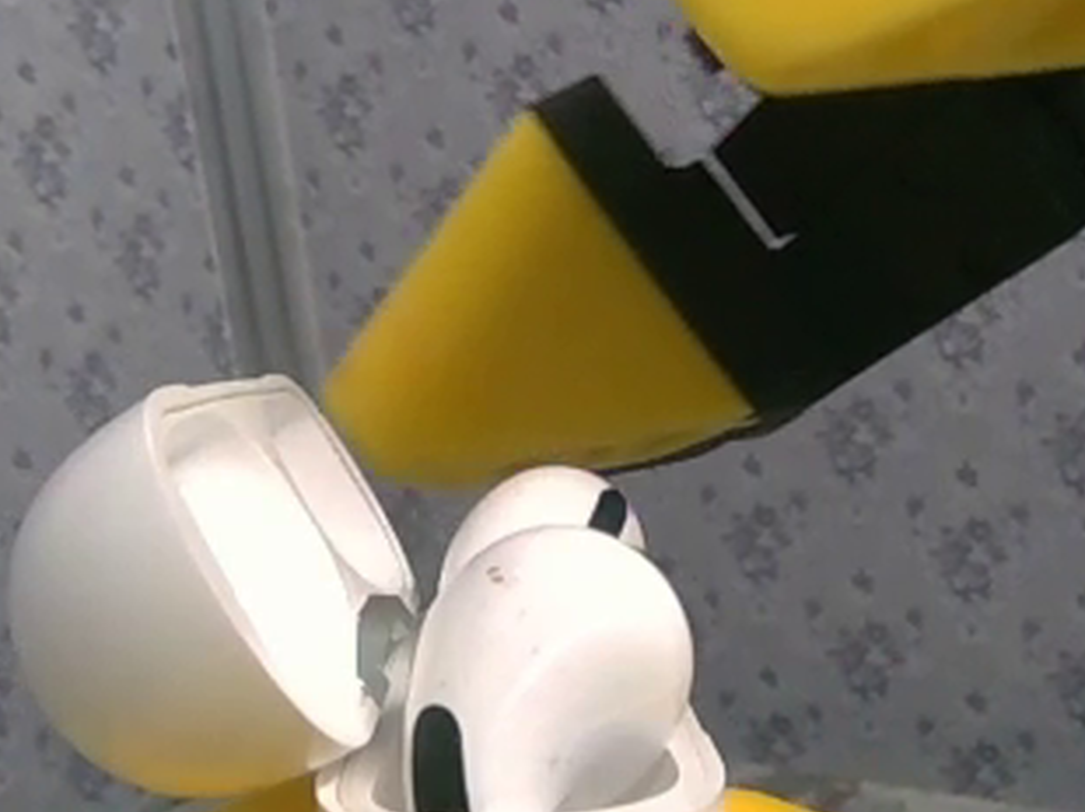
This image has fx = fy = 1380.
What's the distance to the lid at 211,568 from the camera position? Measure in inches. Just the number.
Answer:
3.1
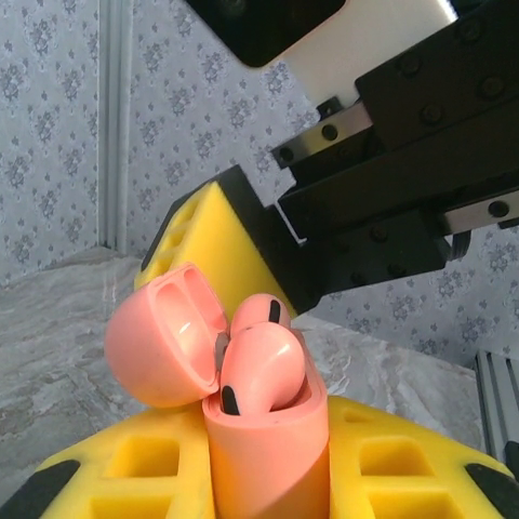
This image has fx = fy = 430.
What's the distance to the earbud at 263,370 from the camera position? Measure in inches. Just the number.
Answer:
2.8
